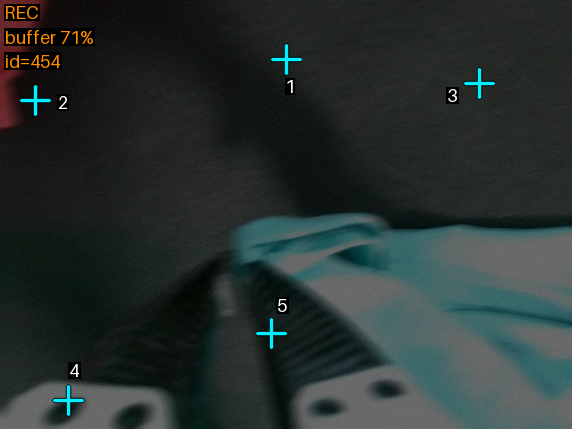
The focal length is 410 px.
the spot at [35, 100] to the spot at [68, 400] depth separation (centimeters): 14
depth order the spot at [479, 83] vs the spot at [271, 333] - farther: spot at [479, 83]
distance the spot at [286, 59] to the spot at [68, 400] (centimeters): 17
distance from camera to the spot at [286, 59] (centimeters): 19
